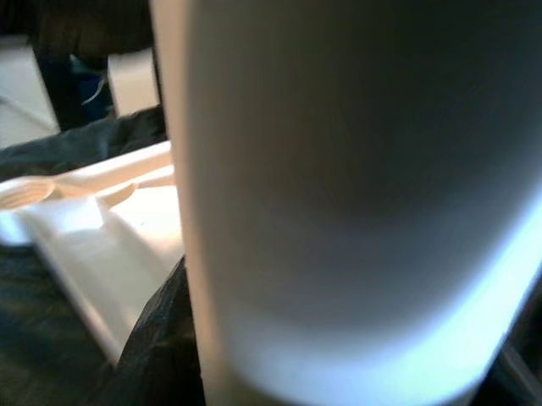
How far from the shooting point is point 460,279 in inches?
2.25

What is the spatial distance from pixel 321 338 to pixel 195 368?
2.4 centimetres

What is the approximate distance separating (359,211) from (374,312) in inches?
0.78

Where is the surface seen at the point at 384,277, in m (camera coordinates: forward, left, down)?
(0.056, -0.019, 0.013)

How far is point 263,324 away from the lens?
0.198 ft

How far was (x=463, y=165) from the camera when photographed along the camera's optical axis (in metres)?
0.049

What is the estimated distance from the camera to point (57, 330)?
22.2 cm

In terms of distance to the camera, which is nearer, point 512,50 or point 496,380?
point 512,50

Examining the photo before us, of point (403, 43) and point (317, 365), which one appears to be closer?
point (403, 43)

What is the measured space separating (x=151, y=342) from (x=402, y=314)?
0.044 m

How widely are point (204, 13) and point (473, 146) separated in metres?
0.042

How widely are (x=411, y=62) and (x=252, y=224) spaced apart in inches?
1.27

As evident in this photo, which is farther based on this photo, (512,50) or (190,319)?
(190,319)

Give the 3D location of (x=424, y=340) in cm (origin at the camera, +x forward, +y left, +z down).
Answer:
(6.1, -2.7, 2.5)

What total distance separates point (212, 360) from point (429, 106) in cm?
5.6

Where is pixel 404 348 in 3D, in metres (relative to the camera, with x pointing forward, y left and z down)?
(0.061, -0.024, 0.027)

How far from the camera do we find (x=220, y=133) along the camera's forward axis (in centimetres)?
5.1

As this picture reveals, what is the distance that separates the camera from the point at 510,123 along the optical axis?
46mm

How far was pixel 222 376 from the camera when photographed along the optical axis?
0.062 meters

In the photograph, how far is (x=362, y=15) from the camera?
42 mm

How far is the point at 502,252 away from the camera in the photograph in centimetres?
5.7
